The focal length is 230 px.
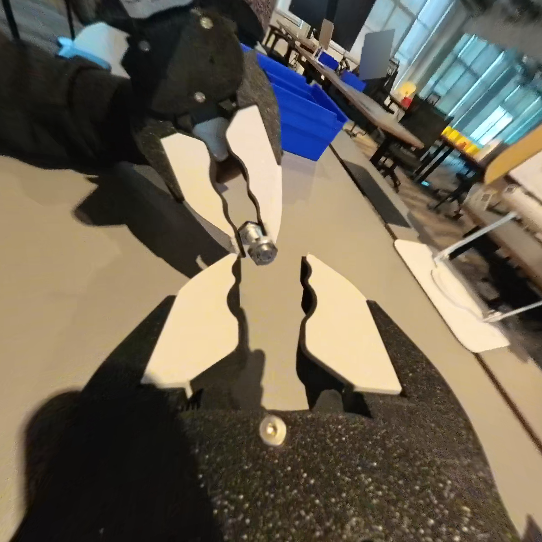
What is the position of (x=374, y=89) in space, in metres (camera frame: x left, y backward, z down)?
(-1.671, -3.682, -2.946)

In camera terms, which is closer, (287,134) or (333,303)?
(333,303)

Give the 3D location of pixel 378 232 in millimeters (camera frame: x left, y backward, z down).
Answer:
(-216, -457, -78)

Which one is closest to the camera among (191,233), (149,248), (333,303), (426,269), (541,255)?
(333,303)

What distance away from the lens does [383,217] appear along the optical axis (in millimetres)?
508

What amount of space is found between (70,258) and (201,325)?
0.587 ft

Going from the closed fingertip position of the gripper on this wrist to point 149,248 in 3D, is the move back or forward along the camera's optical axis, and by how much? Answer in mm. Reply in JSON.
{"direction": "forward", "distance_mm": 78}

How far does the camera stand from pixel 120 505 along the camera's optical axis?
39 mm

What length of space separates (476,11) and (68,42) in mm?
8137

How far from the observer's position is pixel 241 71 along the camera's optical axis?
0.470 feet

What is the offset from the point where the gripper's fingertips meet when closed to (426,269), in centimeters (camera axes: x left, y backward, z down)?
(-29.8, -29.3, 0.8)

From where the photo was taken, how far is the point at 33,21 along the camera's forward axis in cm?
193.5

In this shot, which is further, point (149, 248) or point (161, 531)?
point (149, 248)

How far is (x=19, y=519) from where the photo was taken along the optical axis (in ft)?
0.349

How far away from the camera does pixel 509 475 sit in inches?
9.36

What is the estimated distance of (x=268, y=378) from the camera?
7.62 inches

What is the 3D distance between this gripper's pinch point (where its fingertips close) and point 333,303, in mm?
65

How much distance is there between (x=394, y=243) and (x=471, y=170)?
485.5 centimetres

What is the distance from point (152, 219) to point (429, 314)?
1.345 feet

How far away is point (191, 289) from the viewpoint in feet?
0.310

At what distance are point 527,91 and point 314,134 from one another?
7782 mm

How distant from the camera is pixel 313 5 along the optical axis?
4.186 m

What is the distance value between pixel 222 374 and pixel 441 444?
5.6cm

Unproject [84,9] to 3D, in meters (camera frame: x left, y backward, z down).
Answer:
(0.103, -0.126, -0.145)

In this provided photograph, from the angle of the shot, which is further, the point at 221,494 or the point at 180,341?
the point at 180,341

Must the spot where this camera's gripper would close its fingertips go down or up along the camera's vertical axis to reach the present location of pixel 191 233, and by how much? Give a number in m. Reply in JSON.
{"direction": "up", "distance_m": 0.032}

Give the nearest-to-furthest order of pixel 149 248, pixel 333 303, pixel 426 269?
pixel 333 303, pixel 149 248, pixel 426 269
